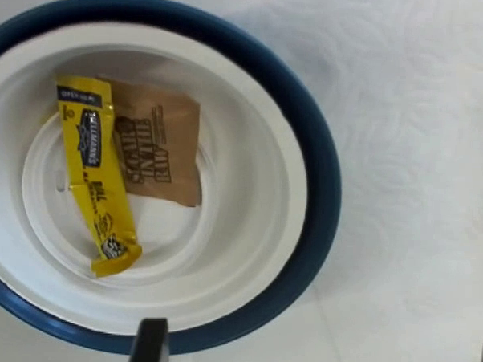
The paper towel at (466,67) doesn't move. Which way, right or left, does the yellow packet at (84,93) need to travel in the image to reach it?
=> Right.
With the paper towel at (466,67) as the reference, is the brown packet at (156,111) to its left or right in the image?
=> Left.
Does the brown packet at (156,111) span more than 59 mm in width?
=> Nope.
